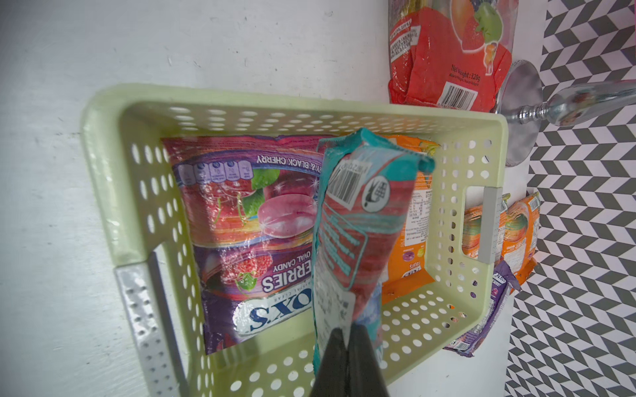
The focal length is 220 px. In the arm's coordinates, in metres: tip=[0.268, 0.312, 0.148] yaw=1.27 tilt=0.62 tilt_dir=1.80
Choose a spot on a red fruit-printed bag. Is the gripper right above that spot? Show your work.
Red fruit-printed bag: at (449, 37)
Spot straight below the gripper: (274, 257)
Error right in the picture: about 0.159 m
Error up in the picture: about 0.174 m
Picture right, in the arm's axes = (cos(yaw), sin(yaw)) = (cos(1.27), sin(1.27)) = (0.296, 0.955)
Picture up, in the arm's axes = (-sin(yaw), cos(yaw)) = (-0.955, 0.296)
Move = error right * picture right + error up * picture up = 0.159 * (0.296, 0.955) + 0.174 * (-0.955, 0.296) = (-0.119, 0.203) m
Goal = tip + move = (0.268, 0.312) + (-0.119, 0.203) = (0.149, 0.515) m
Distance to move = sqrt((-0.119)^2 + 0.203^2) = 0.235 m
Lined up (within 0.02 m)? 0.235 >= 0.02, so no
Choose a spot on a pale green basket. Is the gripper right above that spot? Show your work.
Pale green basket: at (133, 114)
Spot straight below the gripper: (274, 257)
Error right in the picture: about -0.068 m
Error up in the picture: about 0.086 m
Picture right, in the arm's axes = (cos(yaw), sin(yaw)) = (cos(1.27), sin(1.27)) = (0.296, 0.955)
Picture up, in the arm's axes = (-sin(yaw), cos(yaw)) = (-0.955, 0.296)
Move = error right * picture right + error up * picture up = -0.068 * (0.296, 0.955) + 0.086 * (-0.955, 0.296) = (-0.102, -0.039) m
Goal = tip + move = (0.268, 0.312) + (-0.102, -0.039) = (0.166, 0.273) m
Distance to move = sqrt((-0.102)^2 + (-0.039)^2) = 0.109 m
Lined up (within 0.02 m)? 0.109 >= 0.02, so no
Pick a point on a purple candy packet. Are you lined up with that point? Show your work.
Purple candy packet: at (464, 345)
Spot straight below the gripper: (274, 257)
Error right in the picture: about 0.338 m
Error up in the picture: about -0.225 m
Picture right, in the arm's axes = (cos(yaw), sin(yaw)) = (cos(1.27), sin(1.27)) = (0.296, 0.955)
Picture up, in the arm's axes = (-sin(yaw), cos(yaw)) = (-0.955, 0.296)
Move = error right * picture right + error up * picture up = 0.338 * (0.296, 0.955) + (-0.225) * (-0.955, 0.296) = (0.315, 0.256) m
Goal = tip + move = (0.268, 0.312) + (0.315, 0.256) = (0.583, 0.568) m
Distance to move = sqrt(0.315^2 + 0.256^2) = 0.406 m
Lined up (within 0.02 m)? 0.406 >= 0.02, so no
